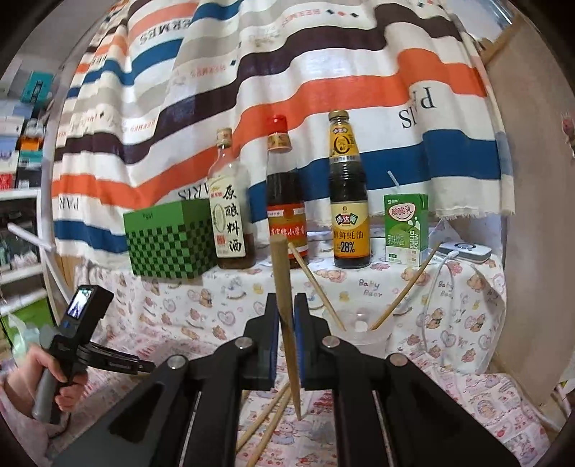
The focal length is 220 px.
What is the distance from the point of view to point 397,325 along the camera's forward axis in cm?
29.4

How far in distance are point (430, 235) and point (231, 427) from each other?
417mm

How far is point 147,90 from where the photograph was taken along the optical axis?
378 mm

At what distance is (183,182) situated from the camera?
1.464 feet

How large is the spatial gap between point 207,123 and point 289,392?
1.662 feet

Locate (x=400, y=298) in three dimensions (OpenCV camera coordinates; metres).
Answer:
(0.143, 0.070, 0.243)

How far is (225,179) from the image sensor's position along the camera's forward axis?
34.8cm

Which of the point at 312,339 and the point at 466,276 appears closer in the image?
the point at 312,339

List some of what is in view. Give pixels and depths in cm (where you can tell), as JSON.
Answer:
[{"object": "green drink carton", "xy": [406, 230], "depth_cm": 29.3}, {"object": "clear cup", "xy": [359, 334]}, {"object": "green checkered box", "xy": [168, 240], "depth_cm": 33.5}]

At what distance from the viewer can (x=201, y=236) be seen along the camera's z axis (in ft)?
1.207

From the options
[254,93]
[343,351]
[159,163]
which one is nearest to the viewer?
[343,351]

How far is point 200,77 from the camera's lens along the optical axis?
344 mm

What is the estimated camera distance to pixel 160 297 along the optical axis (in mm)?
392

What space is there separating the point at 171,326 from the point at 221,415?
1.446ft

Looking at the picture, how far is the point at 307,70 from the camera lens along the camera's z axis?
0.957ft

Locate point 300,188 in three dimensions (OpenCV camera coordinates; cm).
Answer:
(2.4, -8.7, 34.6)

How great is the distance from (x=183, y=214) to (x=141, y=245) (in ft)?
0.417

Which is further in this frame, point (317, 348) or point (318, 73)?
point (318, 73)
